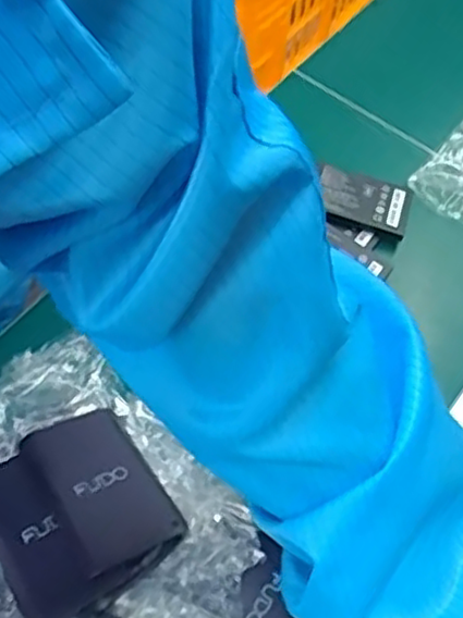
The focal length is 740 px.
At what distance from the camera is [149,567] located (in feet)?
1.533

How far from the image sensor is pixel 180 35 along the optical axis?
19.5cm

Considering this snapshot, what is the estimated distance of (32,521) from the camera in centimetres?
47.7

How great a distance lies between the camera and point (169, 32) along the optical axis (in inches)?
7.63

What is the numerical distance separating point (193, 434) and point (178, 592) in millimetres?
164

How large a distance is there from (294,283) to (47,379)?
32.5 centimetres

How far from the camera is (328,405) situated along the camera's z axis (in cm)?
32.2

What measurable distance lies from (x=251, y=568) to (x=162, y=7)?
14.69 inches

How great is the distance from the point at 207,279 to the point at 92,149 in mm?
81

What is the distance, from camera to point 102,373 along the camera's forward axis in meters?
0.548

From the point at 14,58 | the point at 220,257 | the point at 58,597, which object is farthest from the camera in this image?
the point at 58,597

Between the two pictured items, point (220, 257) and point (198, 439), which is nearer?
point (220, 257)

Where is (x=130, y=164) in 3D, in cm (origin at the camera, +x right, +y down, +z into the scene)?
(-2.8, -4.0, 20.4)

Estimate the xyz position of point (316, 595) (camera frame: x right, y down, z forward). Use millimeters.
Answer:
(39, 132, 348)

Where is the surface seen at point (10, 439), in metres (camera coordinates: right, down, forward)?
(-0.149, 0.088, 0.511)

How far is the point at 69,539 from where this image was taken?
1.531 feet

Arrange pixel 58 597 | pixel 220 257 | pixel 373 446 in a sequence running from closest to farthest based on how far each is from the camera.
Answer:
pixel 220 257 < pixel 373 446 < pixel 58 597

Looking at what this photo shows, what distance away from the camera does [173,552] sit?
0.475 m

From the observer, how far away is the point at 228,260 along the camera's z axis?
26.6 centimetres

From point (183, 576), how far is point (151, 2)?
0.372m

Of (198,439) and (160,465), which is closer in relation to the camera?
(198,439)

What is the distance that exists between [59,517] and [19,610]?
2.22 inches
